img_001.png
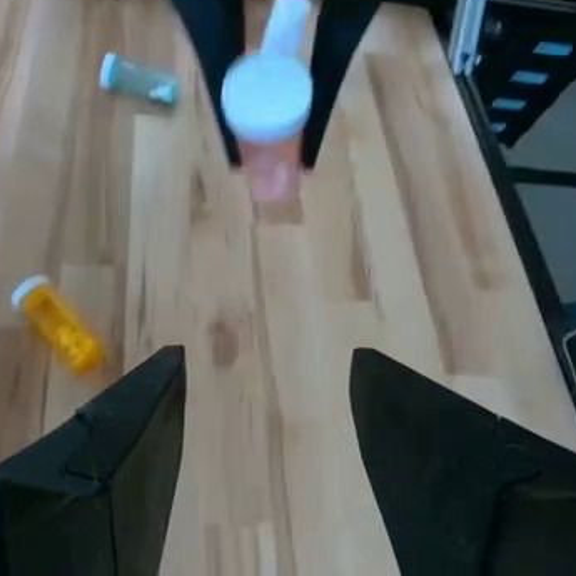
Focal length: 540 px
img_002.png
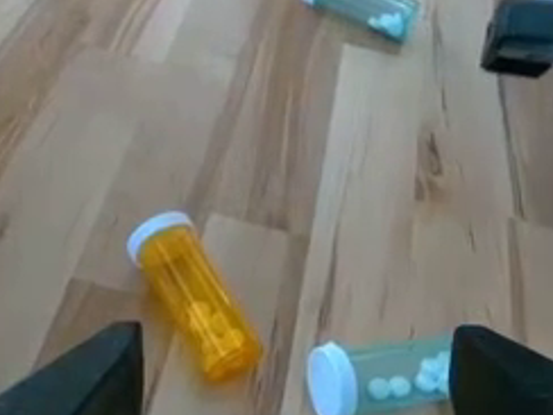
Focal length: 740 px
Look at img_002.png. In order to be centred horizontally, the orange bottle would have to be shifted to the right.
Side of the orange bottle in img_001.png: left.
